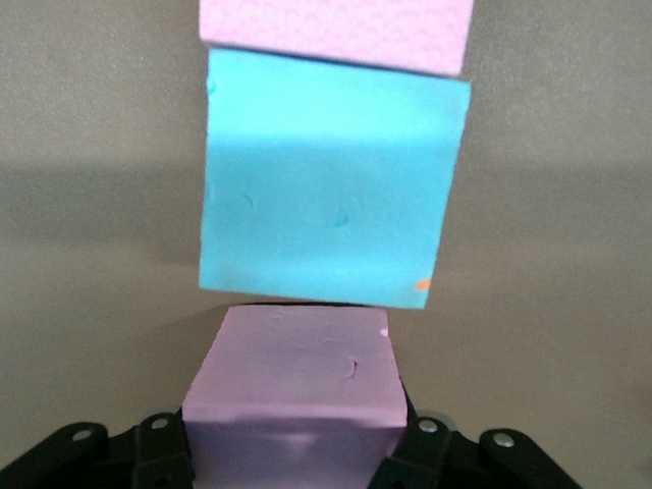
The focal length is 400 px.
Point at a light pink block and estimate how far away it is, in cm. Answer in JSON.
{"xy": [290, 393], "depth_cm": 11.0}
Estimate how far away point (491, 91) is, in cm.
14.4
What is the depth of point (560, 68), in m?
0.14
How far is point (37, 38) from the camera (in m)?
0.13
